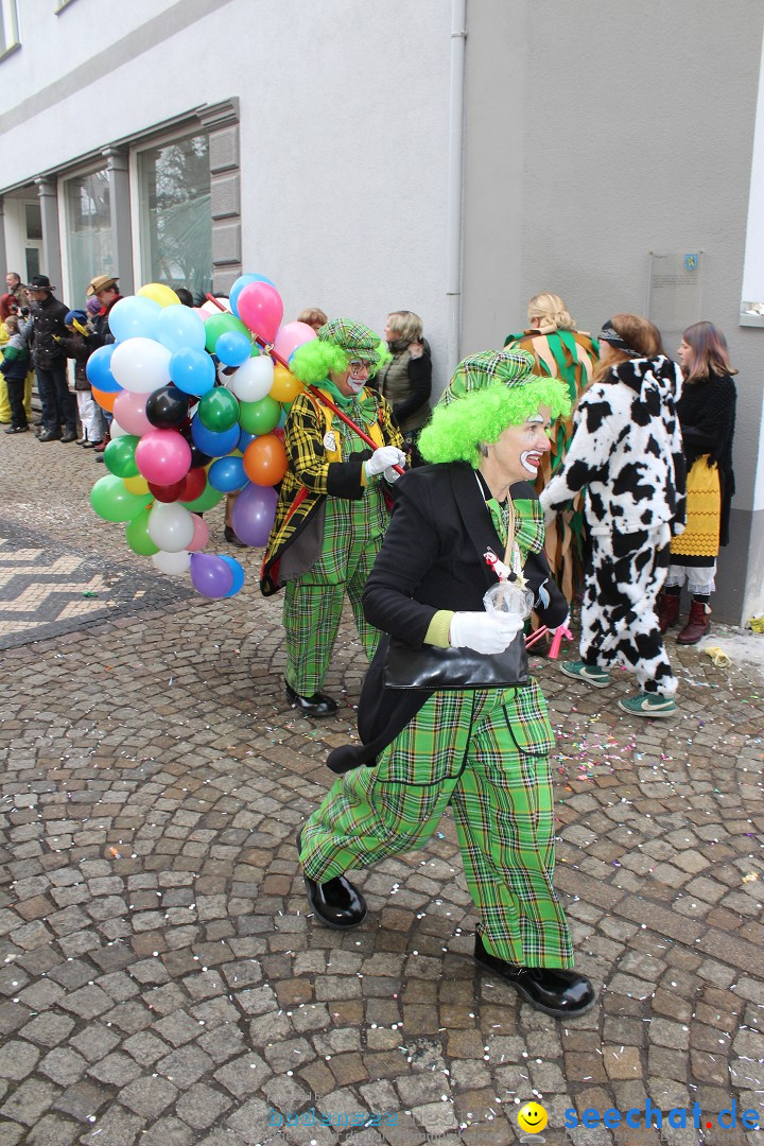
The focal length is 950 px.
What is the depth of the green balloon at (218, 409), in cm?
408.6
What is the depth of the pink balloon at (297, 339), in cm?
443.8
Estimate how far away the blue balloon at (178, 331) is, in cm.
409.4
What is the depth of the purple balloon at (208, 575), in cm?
453.1
